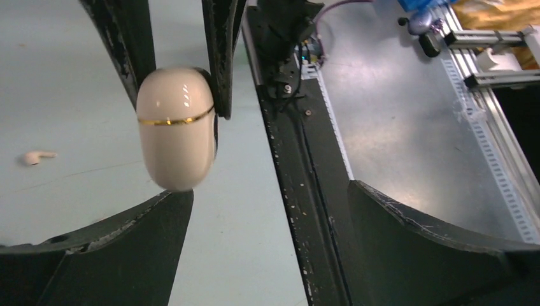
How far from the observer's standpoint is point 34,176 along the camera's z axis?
340 millimetres

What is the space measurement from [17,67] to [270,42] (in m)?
0.363

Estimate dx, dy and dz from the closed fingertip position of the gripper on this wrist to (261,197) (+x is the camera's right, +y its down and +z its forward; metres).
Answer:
(-0.014, 0.047, 0.266)

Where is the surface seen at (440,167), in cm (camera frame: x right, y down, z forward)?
(33.0, 2.8, 53.1)

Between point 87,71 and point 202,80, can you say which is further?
point 87,71

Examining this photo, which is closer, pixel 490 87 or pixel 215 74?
pixel 215 74

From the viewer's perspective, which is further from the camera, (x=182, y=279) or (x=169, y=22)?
(x=169, y=22)

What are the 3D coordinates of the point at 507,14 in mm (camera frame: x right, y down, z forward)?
(793, -466, 918)

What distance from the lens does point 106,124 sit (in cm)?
38.5

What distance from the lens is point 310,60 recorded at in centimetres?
52.2

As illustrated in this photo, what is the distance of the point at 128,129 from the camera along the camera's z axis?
39.2 cm

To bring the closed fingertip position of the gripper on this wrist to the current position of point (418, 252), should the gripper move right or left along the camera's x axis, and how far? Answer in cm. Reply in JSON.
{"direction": "right", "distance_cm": 4.3}

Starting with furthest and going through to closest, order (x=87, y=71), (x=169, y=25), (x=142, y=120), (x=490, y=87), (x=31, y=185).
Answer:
1. (x=490, y=87)
2. (x=169, y=25)
3. (x=87, y=71)
4. (x=31, y=185)
5. (x=142, y=120)

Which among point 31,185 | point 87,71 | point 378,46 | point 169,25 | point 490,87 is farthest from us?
point 490,87

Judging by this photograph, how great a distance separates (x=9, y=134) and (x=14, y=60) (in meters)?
0.110

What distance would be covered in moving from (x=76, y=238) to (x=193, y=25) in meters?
0.480

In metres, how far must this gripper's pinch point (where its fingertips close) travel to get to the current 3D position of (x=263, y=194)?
0.272

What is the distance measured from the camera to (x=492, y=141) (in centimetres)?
60.1

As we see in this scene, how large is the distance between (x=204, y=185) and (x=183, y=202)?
0.267 m

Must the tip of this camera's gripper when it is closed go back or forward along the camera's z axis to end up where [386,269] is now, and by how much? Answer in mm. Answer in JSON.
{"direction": "back", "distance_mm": 51}

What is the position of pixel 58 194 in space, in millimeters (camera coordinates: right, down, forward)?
(-269, 52, 342)

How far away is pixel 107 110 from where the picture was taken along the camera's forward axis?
0.392 meters

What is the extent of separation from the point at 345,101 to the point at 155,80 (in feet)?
1.539

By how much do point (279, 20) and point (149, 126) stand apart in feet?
1.192

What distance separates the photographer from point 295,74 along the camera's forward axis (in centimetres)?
49.2

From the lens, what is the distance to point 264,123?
459 mm

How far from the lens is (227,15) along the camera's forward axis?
0.289ft
